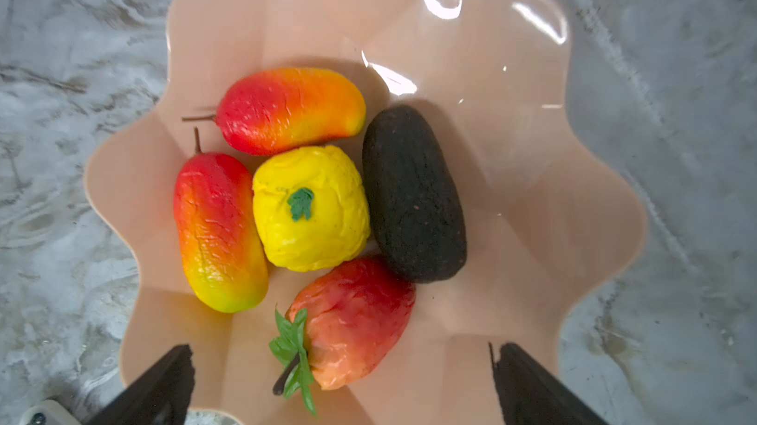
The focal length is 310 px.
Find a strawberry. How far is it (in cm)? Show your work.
Pixel: (352, 321)
Edge pixels: (282, 374), (401, 278)
Size in the image = √((401 - 282)² + (374 - 278)²) = 153 px
Physical size ≈ 7.3 cm
Depth = focal length · physical size / size in the image = 310 · 7.3 / 153 = 14.8 cm
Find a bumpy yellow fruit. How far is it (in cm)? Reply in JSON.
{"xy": [309, 209], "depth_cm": 14.6}
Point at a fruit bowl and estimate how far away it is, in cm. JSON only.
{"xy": [534, 245], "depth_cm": 16.1}
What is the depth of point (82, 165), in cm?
23.2
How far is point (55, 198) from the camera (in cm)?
23.1
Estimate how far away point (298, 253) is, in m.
0.149
